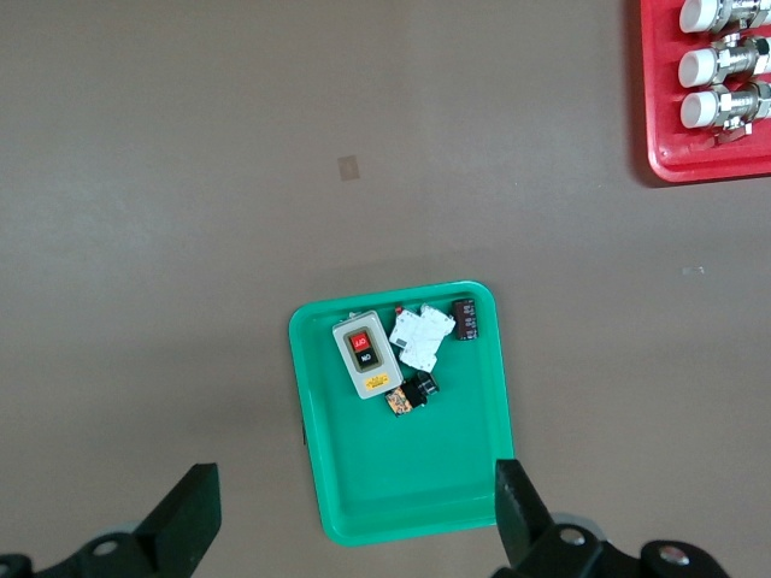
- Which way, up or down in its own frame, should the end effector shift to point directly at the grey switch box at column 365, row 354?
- Down.
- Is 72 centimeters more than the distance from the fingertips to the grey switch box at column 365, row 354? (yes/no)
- Yes.
